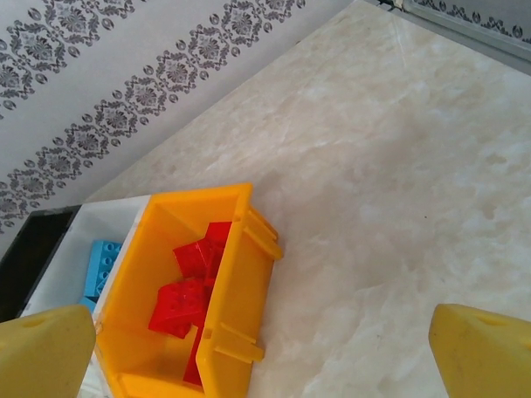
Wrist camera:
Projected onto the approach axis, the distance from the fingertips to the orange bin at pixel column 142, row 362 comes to 142 millimeters.
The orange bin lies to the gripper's left.
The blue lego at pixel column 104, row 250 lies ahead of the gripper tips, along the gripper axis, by 260 millimeters.
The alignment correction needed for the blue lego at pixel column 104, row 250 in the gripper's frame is 180 millimeters to the left and 160 millimeters down.
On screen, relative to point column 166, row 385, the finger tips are higher.
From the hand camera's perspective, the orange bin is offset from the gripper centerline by 201 millimeters down.
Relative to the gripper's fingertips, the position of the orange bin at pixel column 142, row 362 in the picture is lower.
